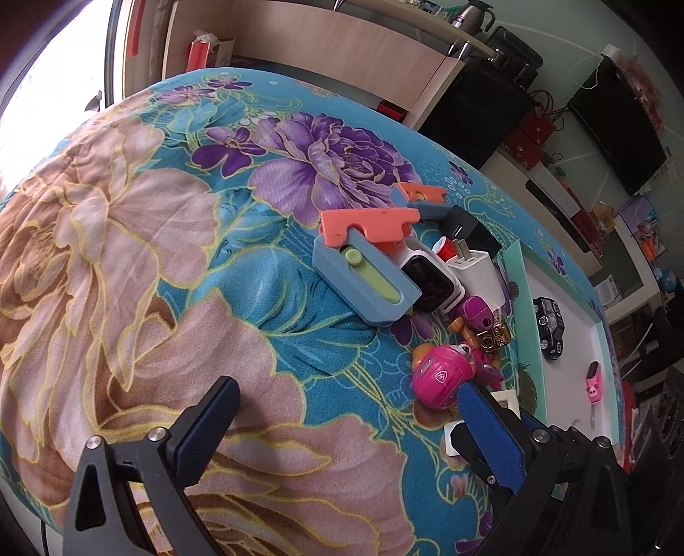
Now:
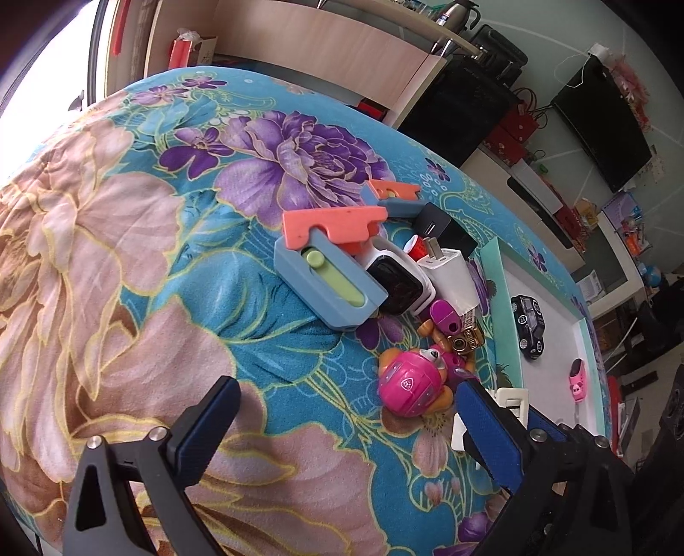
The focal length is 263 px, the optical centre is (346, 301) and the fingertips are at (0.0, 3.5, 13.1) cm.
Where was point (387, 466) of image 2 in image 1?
[418, 458]
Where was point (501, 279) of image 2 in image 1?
[523, 281]
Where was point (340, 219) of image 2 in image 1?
[375, 219]
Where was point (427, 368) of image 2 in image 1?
[460, 362]
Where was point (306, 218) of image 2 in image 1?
[343, 217]
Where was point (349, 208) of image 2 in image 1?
[383, 209]
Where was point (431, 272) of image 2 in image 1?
[460, 273]
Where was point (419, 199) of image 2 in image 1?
[446, 202]
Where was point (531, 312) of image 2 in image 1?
[551, 313]
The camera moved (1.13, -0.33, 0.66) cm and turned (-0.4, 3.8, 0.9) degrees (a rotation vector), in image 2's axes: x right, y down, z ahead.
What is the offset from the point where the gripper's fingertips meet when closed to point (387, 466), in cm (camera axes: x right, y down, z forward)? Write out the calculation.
Same point in image 1: (418, 458)
Lens distortion: too large to triangulate
Estimated depth ≈ 12.7 cm
Right of the camera ≈ 2.3 cm
Down from the camera ≈ 9.3 cm
Offset = (right, down, depth) - fingertips = (2.3, 9.3, 12.7) - (0.0, 3.5, 13.1) = (2.3, 5.8, -0.4) cm
If I closed now, would that point be between the fingertips? no
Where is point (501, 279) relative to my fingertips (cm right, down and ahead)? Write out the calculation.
Same point in image 1: (523, 281)
Lens distortion: too large to triangulate
Estimated depth ≈ 22.9 cm
Right of the camera ≈ 15.4 cm
Down from the camera ≈ -2.2 cm
Offset = (right, down, depth) - fingertips = (15.4, -2.2, 22.9) - (0.0, 3.5, 13.1) = (15.4, -5.7, 9.8) cm
If I closed now, would that point be between the fingertips? no
